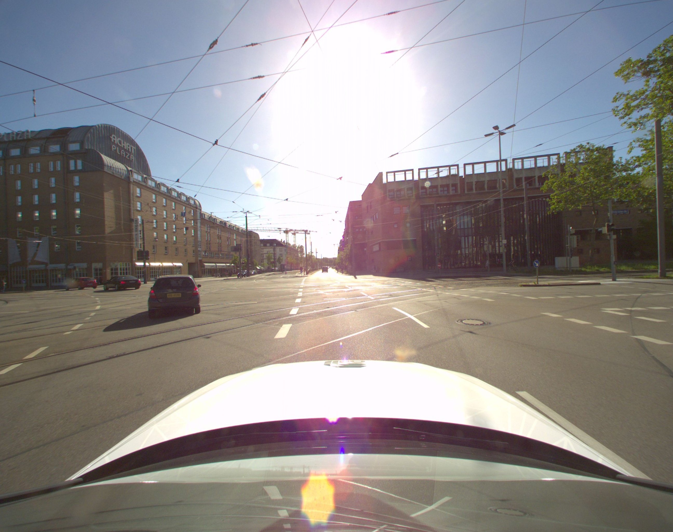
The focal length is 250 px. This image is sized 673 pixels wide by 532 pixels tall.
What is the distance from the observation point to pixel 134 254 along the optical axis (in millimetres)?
48853

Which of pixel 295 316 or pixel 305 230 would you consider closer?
pixel 295 316

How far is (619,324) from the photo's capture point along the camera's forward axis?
574 centimetres

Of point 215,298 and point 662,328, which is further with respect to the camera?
point 215,298

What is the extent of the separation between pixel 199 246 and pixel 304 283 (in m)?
61.3

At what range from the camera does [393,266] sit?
50.5 metres

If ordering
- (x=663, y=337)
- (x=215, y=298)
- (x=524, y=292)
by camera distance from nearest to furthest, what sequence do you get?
(x=663, y=337) < (x=524, y=292) < (x=215, y=298)

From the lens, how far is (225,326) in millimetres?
7366

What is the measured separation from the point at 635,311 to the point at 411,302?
20.1 ft

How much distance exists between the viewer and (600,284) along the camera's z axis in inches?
507

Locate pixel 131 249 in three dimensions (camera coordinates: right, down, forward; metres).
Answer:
(-40.16, -2.83, 48.17)

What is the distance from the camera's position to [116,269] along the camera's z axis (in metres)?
45.3

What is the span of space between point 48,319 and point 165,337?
25.4 feet

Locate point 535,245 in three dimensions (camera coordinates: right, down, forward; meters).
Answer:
(33.68, -3.26, 43.56)

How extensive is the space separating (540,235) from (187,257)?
78.8 metres

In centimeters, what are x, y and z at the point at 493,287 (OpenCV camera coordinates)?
(859, 126, 1425)

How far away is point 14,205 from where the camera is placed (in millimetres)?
44411

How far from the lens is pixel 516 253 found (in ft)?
143

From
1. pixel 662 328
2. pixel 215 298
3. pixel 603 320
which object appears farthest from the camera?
pixel 215 298

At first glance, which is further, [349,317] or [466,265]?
[466,265]

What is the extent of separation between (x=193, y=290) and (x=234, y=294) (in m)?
7.88

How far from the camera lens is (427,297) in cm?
1116

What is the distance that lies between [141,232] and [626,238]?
104 meters
